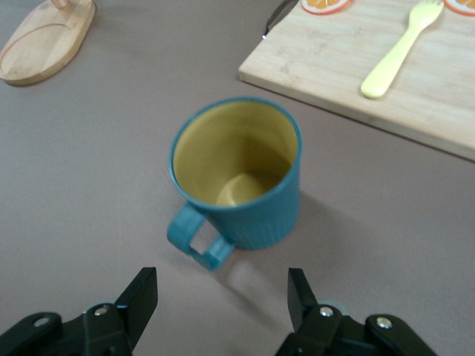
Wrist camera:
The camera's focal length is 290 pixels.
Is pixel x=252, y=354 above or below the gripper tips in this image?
below
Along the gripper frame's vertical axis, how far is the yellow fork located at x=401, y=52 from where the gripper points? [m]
0.180 up
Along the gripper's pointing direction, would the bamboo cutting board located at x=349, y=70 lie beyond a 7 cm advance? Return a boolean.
true
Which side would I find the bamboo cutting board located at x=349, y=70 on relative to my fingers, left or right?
right
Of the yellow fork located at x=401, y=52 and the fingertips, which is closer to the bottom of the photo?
the fingertips
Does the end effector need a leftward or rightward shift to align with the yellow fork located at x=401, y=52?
right
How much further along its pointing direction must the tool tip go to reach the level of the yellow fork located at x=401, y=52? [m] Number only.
0.136
